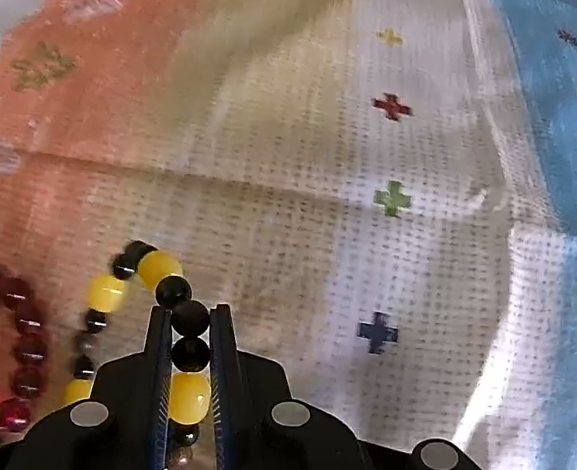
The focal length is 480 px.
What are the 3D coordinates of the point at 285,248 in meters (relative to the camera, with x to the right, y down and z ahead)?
(-0.001, 0.005, 0.192)

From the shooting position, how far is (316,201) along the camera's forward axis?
20.3 cm

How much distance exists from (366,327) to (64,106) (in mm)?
182

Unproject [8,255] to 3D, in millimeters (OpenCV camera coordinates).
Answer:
(-119, 10, 180)

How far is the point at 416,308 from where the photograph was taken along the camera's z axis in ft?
0.605

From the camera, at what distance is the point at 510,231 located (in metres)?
0.198

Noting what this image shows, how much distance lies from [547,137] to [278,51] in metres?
0.160

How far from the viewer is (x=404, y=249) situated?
0.195 metres

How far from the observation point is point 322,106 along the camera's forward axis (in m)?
0.230

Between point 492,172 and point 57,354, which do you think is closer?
point 57,354

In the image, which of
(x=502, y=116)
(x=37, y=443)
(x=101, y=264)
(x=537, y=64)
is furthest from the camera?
(x=537, y=64)

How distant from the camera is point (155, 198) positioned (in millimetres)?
199

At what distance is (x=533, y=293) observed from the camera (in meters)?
0.188

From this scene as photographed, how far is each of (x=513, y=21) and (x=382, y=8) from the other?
0.105 metres

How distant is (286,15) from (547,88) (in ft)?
0.556

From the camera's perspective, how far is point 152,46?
0.806ft

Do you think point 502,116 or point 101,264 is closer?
point 101,264

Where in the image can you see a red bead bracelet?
[25, 370]

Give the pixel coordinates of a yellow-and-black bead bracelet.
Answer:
[108,297]
